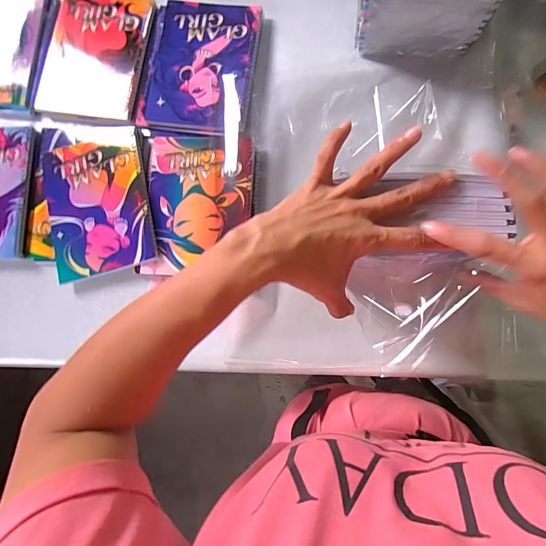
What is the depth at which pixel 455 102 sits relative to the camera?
1.495 ft

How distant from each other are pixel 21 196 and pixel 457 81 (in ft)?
2.126

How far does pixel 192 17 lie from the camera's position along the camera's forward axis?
504 millimetres

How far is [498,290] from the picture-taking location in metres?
0.264

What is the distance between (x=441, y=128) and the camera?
0.457m

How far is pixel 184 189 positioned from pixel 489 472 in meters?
0.453

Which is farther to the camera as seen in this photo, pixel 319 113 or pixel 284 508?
pixel 319 113

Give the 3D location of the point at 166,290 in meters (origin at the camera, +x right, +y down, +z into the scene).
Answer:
(-0.072, 0.011, 0.249)

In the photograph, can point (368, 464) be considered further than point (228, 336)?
No

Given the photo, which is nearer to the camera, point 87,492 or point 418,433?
point 87,492

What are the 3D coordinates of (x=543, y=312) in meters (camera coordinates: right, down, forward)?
(0.201, 0.029, 0.240)

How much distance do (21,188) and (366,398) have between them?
22.22 inches

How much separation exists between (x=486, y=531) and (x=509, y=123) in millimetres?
477

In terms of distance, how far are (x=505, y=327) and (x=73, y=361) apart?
47.1cm

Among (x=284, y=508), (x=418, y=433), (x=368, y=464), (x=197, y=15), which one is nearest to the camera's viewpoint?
(x=284, y=508)

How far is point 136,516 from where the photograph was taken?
22.4 cm

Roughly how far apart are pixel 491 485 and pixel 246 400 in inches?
44.39

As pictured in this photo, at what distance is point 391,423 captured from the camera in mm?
389

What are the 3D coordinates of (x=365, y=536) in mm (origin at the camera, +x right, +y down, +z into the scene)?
(53, 146, 198)

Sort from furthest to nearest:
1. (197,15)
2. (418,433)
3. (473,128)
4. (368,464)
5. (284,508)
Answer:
(197,15) → (473,128) → (418,433) → (368,464) → (284,508)

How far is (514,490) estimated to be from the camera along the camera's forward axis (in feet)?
0.674

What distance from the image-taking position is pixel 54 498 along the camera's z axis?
0.214 m

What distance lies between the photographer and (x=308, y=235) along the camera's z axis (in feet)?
0.797
